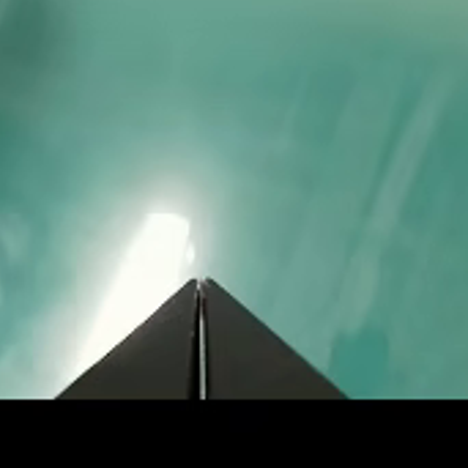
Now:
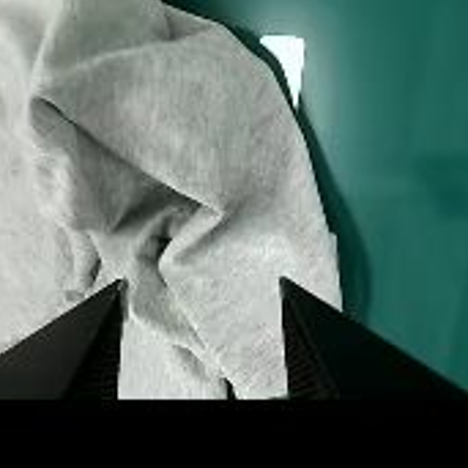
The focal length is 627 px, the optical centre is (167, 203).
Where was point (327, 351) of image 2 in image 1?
on the gripper
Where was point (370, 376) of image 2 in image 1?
on the gripper
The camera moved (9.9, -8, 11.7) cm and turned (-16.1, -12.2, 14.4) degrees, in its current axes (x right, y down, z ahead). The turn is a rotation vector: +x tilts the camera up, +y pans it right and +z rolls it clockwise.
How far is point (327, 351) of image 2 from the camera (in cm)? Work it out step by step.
Match in image 1: it moves with the camera, so can't triangulate
Depth ≈ 12.4 cm
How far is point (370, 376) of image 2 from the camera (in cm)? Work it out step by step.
Match in image 1: it moves with the camera, so can't triangulate
Depth ≈ 11.1 cm
